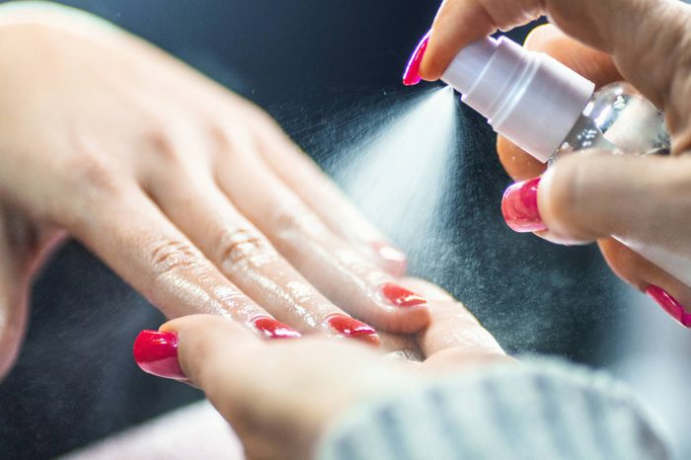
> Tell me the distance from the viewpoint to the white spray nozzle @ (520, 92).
~0.312 m
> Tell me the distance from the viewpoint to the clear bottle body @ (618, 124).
~0.327 m
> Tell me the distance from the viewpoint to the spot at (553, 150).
~0.317 m
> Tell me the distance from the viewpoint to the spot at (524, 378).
~0.221 m
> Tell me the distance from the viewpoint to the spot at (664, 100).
~0.306 m
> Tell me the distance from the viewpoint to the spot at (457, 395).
~0.218 m
